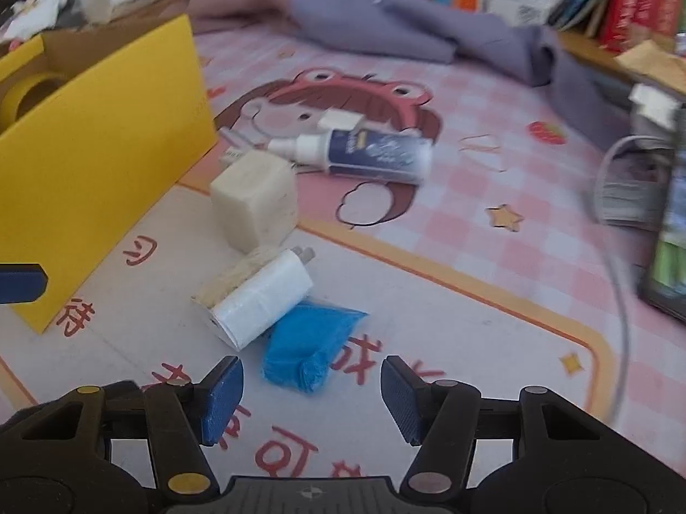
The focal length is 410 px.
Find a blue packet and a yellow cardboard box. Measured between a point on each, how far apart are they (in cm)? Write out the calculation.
Blue packet: at (309, 336), depth: about 19.2 cm
Yellow cardboard box: at (52, 190), depth: about 20.5 cm
Offset in the image plane: about 17.1 cm
Depth offset = 20.5 - 19.2 = 1.3 cm
Distance = sqrt(offset in the image plane^2 + depth offset^2) = sqrt(17.1^2 + 1.3^2) = 17.1 cm
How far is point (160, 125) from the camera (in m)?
0.267
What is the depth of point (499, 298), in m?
0.219
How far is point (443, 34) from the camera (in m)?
0.387
